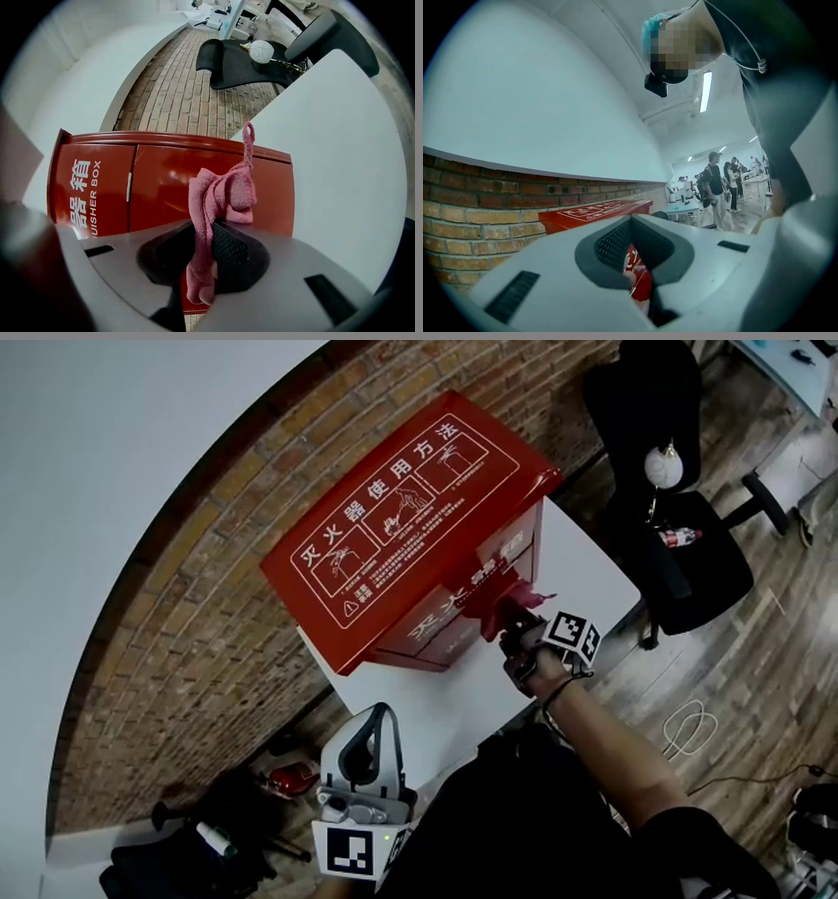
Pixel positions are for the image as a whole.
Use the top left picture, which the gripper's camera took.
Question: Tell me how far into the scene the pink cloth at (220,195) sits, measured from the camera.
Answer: Close to 3.9in.

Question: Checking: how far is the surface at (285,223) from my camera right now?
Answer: Approximately 5.5in.

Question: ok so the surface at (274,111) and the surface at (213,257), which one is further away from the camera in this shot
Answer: The surface at (274,111) is the farther one.

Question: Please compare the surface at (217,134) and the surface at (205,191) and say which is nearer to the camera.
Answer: Should be the surface at (205,191).

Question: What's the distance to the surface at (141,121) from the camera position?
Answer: The surface at (141,121) sits about 18.6in away.

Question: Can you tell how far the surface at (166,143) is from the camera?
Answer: About 4.9in from the camera.

